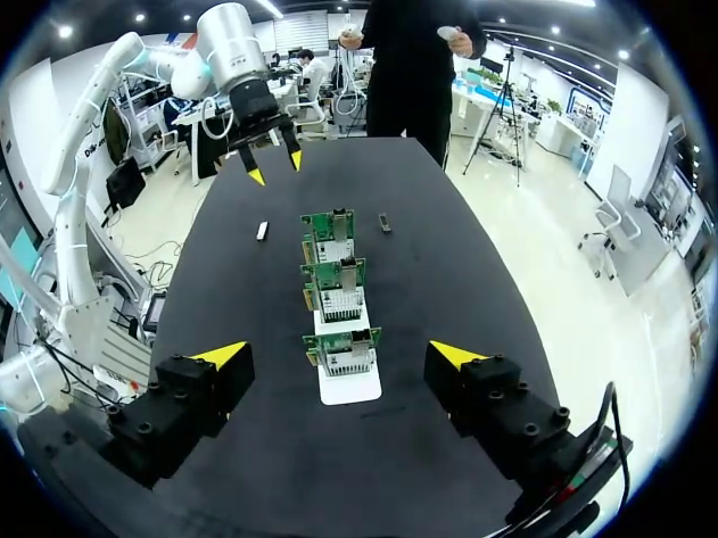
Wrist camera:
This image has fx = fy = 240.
[INFO] depth of point [310, 83]: 2.1 m
[INFO] depth of point [163, 218]: 1.7 m
[INFO] depth of point [153, 178]: 2.3 m
[INFO] depth of point [300, 73]: 1.9 m
[INFO] depth of point [280, 190]: 0.6 m
